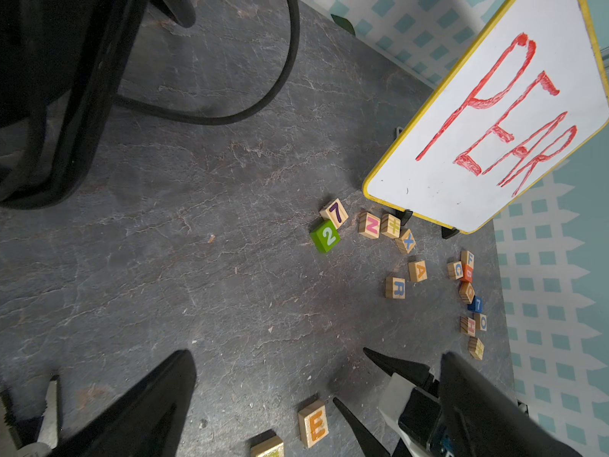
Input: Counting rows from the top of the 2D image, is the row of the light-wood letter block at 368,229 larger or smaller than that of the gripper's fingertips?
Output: smaller
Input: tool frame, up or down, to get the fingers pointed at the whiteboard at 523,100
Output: up
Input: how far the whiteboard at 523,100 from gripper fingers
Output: 401 mm
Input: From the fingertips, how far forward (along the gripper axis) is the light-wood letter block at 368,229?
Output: 266 mm
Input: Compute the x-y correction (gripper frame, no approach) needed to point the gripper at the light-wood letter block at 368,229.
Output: 80 mm to the right and 90 mm down
